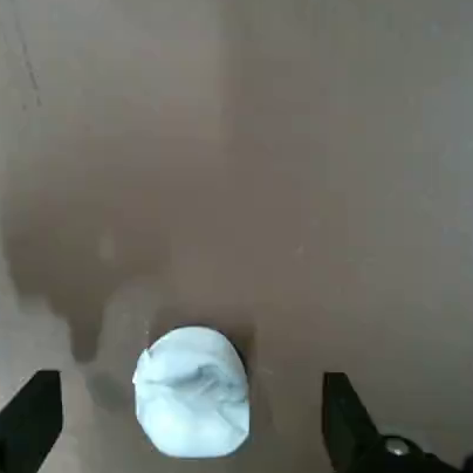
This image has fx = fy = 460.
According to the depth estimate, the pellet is 148 millimeters from the camera.
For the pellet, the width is 38 millimeters.
